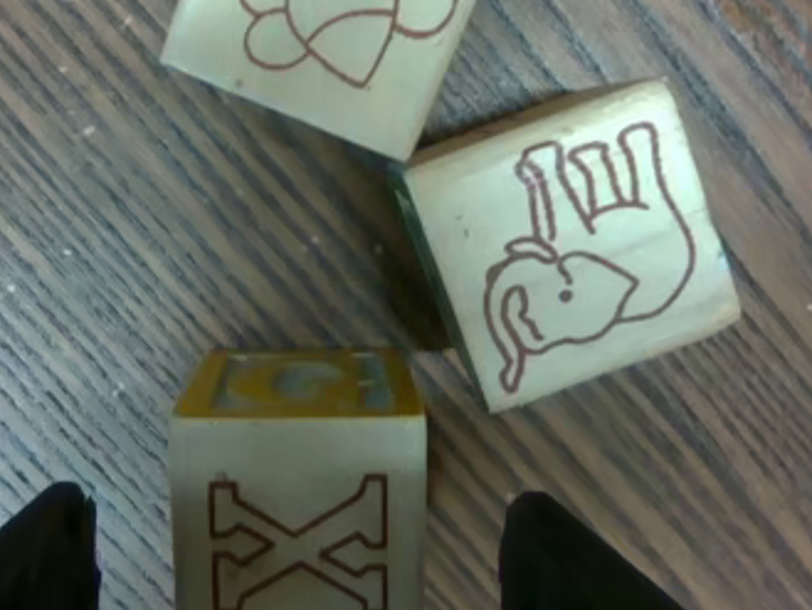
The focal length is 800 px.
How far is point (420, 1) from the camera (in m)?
0.085
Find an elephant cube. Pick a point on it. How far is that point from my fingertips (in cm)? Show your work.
Where the fingertips would meet: pixel (316, 530), depth ≈ 9.5 cm
Elephant cube: pixel (554, 201), depth ≈ 8.7 cm
Forward = object depth − fingertip depth = 8.7 − 9.5 = -0.8 cm
Right of the fingertips ≈ 2.6 cm
Down from the fingertips ≈ -3.9 cm
Total distance = √(forward² + right² + down²) = √((-0.8)² + 2.6² + (-3.9)²) = 4.8 cm
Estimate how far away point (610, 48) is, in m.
0.115
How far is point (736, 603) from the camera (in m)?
0.125
